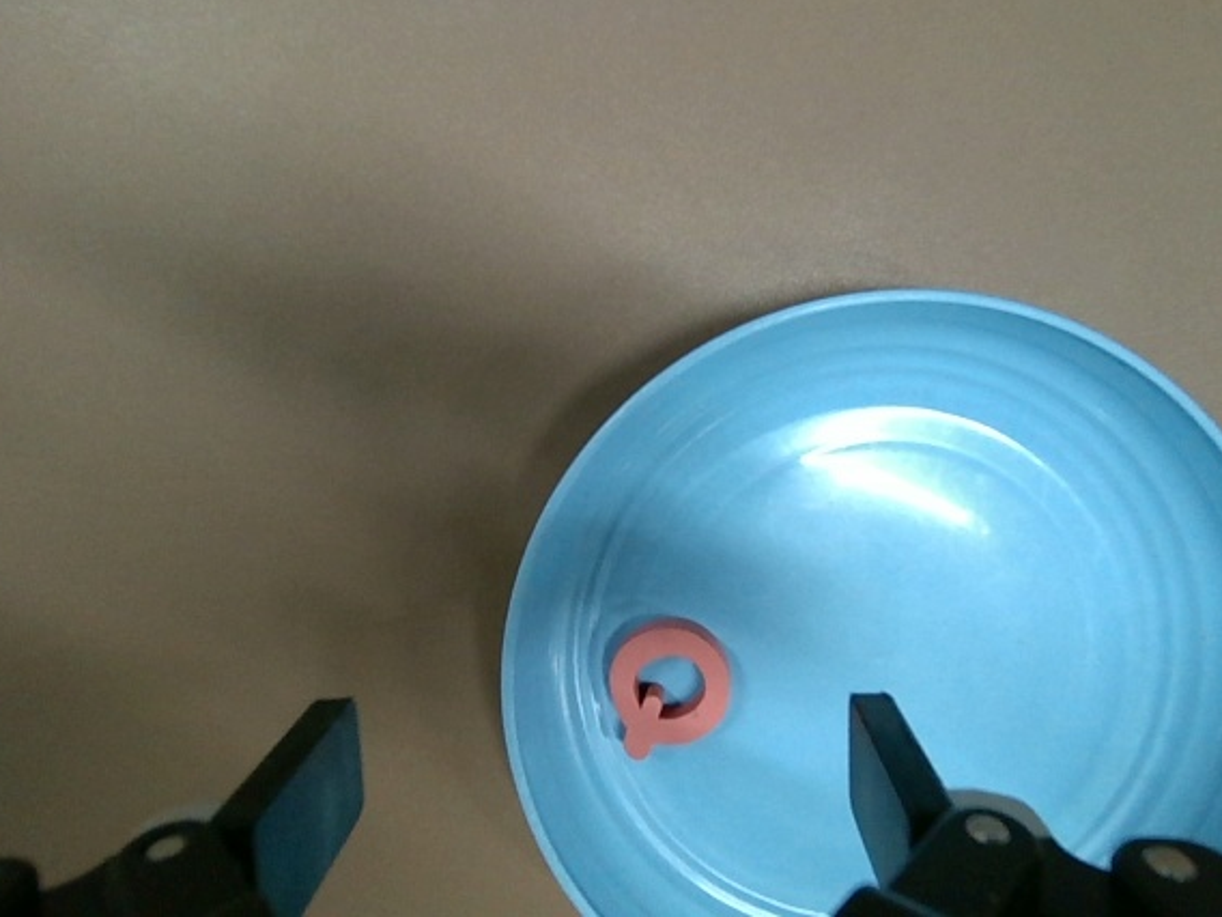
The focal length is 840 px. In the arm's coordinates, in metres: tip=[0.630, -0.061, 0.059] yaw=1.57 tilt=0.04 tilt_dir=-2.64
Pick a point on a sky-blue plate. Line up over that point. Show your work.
Sky-blue plate: pixel (1087, 528)
Where the gripper would land: (621, 612)
Error right in the image ≈ 0.124 m
Error up in the image ≈ 0.020 m
Image right, in the arm's axes = (cos(yaw), sin(yaw)) = (cos(1.57), sin(1.57)) = (0.001, 1.000)
Image up, in the arm's axes = (-sin(yaw), cos(yaw)) = (-1.000, 0.001)
Move = error right × image right + error up × image up = 0.124 × (0.001, 1.000) + 0.020 × (-1.000, 0.001) = (-0.020, 0.124) m
Target = tip + move = (0.630, -0.061) + (-0.020, 0.124) = (0.610, 0.063) m
Length of the move = √((-0.020)² + 0.124²) = 0.126 m
Lined up already (within 0.02 m)? 0.126 ≥ 0.02, so no
